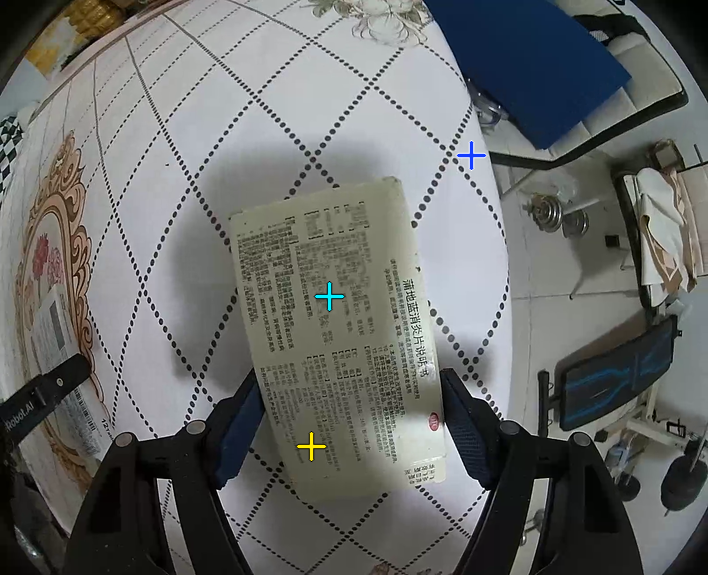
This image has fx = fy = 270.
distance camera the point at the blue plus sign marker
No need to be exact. The distance between the lens and the point at the blue plus sign marker is 11 cm.
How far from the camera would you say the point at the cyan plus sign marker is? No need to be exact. The estimated depth of the point at the cyan plus sign marker from the camera is 10 cm.
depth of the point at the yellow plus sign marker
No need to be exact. The point at the yellow plus sign marker appears at a camera distance of 11 cm.
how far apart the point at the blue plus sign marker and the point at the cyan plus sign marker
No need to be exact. The direct distance between the point at the blue plus sign marker and the point at the cyan plus sign marker works out to 10 cm.
